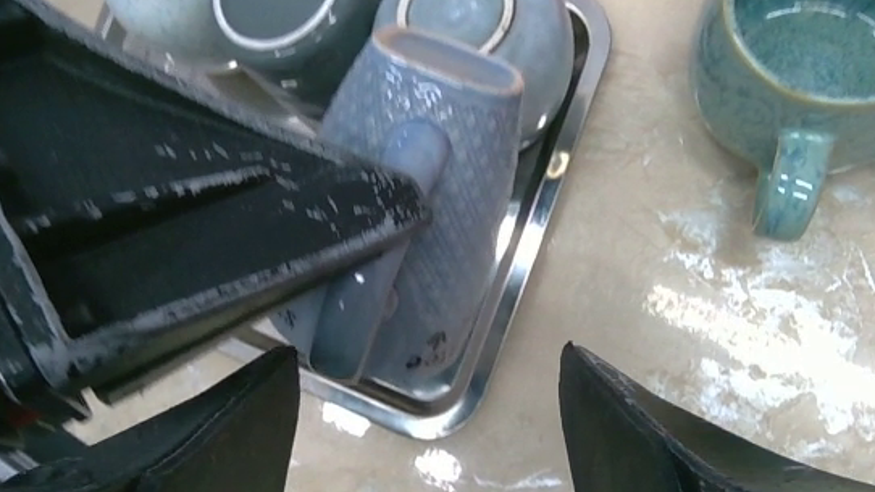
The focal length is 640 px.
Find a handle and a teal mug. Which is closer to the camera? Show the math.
Handle: at (787, 187), depth: about 24.4 cm
Teal mug: at (816, 34), depth: about 30.4 cm
Comparison: 24.4 < 30.4
Answer: handle
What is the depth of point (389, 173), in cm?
13.7
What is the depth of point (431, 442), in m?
0.343
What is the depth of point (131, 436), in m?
0.093
